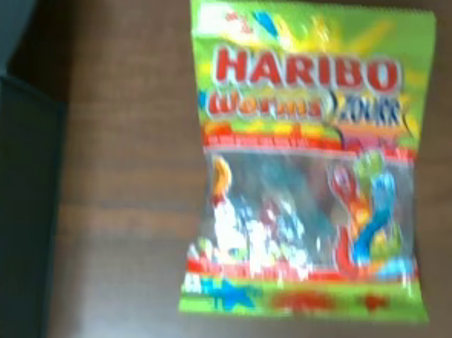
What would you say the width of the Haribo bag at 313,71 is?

Something like 12.2 cm.

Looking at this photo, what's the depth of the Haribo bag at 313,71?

Around 28.8 cm.

